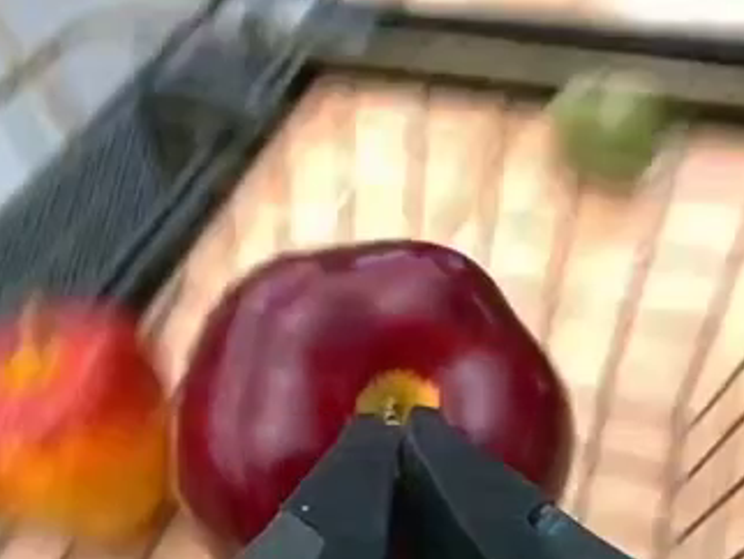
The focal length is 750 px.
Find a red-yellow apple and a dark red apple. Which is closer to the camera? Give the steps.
Red-yellow apple: at (54, 416), depth: about 22.5 cm
Dark red apple: at (366, 379), depth: about 11.4 cm
Depths: 11.4 < 22.5
Closer: dark red apple
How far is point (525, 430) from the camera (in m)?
0.112
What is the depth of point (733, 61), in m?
0.417
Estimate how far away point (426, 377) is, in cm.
11.5
